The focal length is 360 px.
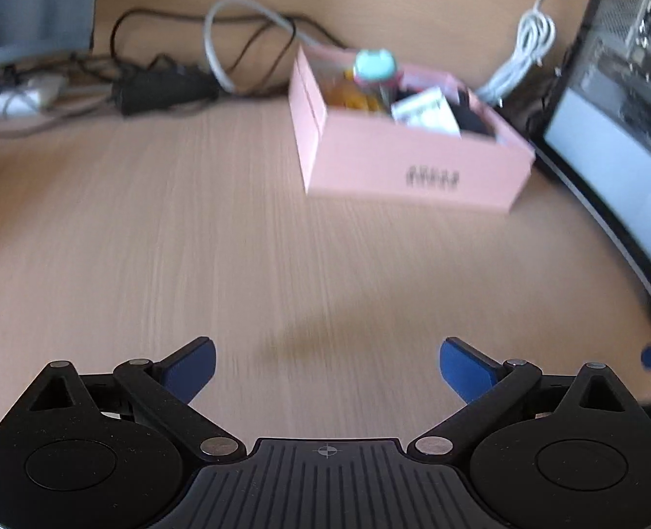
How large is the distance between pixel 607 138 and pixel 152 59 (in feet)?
1.753

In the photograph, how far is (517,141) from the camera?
0.927ft

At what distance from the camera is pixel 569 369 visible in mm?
204

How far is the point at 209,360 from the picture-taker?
0.432 ft

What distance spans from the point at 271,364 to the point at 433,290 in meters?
0.115

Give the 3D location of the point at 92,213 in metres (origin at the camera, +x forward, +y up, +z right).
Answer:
(0.217, 0.035, -0.162)

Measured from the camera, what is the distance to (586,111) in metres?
0.330

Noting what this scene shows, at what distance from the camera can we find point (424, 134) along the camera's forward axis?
240 millimetres

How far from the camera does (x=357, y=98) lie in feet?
0.937

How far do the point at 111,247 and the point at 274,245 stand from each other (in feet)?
0.345

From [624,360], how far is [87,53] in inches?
24.93

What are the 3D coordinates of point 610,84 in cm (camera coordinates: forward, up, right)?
(28.8, 20.6, 33.0)

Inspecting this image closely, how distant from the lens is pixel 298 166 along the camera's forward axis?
0.974 ft

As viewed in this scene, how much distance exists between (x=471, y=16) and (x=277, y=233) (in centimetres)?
38.1

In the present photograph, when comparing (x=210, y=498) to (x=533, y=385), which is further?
(x=533, y=385)

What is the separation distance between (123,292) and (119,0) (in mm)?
349

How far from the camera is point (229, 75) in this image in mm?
377

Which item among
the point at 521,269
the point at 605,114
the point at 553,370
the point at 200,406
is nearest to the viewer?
the point at 200,406

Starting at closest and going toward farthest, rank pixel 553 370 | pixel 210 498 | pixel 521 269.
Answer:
pixel 210 498
pixel 553 370
pixel 521 269

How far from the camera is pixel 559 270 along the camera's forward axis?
0.911ft

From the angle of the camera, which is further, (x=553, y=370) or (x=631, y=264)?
(x=631, y=264)

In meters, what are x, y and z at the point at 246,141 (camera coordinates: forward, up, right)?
(0.311, 0.110, -0.070)
